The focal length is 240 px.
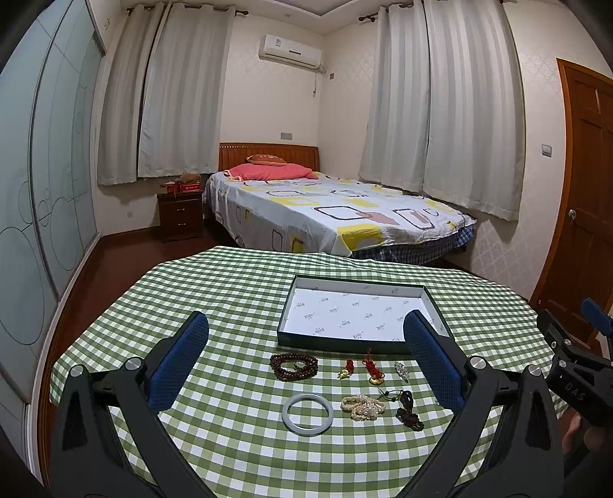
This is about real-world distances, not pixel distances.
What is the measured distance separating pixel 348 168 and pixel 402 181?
34.85 inches

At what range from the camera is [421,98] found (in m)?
1.616

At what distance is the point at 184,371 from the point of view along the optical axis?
0.265ft

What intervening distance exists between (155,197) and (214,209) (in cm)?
78.1

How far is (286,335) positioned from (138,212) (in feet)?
8.297

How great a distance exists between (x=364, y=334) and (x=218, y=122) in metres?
2.517

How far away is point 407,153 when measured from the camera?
1892 millimetres

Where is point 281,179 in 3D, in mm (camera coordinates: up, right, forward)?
(678, -258, 2294)

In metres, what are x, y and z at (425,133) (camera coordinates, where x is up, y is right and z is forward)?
(1.015, 1.044, 1.729)

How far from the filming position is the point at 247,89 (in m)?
2.294

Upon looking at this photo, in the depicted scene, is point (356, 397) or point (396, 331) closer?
point (356, 397)

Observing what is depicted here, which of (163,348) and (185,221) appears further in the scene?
(185,221)

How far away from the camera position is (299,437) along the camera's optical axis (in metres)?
0.228

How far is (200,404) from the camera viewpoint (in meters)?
0.255

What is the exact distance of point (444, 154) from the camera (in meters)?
1.622

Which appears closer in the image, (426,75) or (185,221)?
(426,75)

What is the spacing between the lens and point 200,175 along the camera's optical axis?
213.1 centimetres
